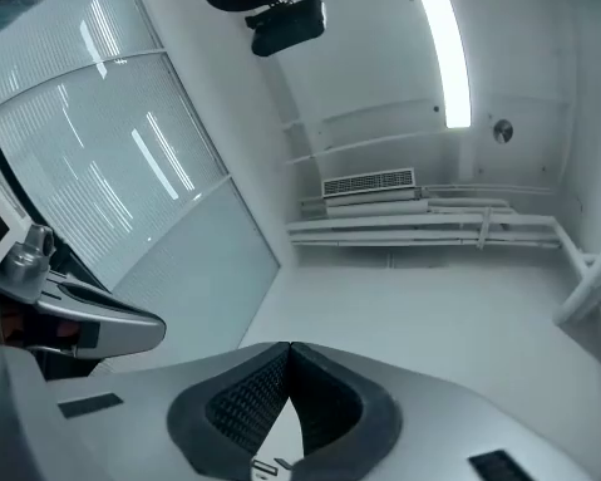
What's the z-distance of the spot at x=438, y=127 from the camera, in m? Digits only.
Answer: 1.701
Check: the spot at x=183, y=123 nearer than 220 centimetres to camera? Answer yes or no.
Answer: yes
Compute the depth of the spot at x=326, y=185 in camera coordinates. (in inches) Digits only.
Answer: 84.1
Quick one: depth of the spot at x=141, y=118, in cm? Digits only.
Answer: 76.0
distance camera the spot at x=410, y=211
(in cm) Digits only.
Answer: 180.7
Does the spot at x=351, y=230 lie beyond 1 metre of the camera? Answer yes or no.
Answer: yes
